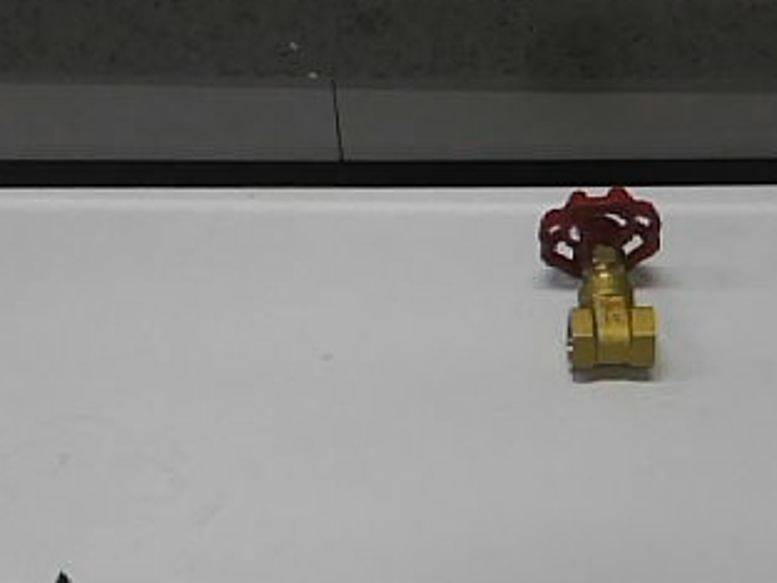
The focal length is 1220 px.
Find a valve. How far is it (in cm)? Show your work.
Position in the image: (596, 240)
Endpoints: (600, 198), (600, 369)
Apparent span = 369 - 198 = 171 px
True span ≈ 7.2 cm
Distance = focal length · true span / apparent span = 1220 · 7.2 / 171 = 51.4 cm
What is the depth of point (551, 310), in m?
0.52
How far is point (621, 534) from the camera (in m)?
0.44
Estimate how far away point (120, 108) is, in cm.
54.1
